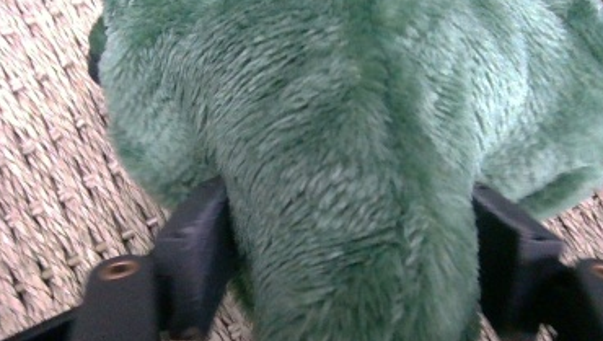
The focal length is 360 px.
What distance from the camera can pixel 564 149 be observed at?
8.7cm

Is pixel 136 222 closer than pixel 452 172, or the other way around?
pixel 452 172

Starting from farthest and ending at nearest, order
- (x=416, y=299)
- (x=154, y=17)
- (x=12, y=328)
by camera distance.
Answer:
(x=12, y=328) > (x=154, y=17) > (x=416, y=299)

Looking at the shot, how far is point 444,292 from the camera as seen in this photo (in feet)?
0.22

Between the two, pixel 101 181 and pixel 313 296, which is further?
pixel 101 181

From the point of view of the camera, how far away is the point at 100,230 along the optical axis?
13.7 cm

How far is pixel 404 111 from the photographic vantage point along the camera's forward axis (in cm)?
7.4

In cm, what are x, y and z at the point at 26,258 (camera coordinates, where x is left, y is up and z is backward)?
(10.5, -3.4, -13.5)

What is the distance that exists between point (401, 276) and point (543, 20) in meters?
0.07

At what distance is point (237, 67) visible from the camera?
0.267 ft

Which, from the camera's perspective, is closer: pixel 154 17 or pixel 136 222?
pixel 154 17

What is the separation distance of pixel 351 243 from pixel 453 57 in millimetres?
48

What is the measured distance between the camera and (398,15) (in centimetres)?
7.8

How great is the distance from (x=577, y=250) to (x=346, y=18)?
5.13 inches

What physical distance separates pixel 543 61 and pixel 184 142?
0.09 m

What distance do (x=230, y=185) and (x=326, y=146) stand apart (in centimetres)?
2.5

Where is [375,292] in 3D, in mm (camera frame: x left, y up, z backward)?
(-14, -23, -66)

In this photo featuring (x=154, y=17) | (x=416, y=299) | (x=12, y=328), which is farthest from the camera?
(x=12, y=328)

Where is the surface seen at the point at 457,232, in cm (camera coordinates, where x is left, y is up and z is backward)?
(-3.1, -1.2, -7.0)

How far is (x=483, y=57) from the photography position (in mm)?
81

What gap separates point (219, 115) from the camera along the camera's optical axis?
0.270 ft

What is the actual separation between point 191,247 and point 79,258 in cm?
9.4

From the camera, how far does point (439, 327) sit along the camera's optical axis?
6.5cm
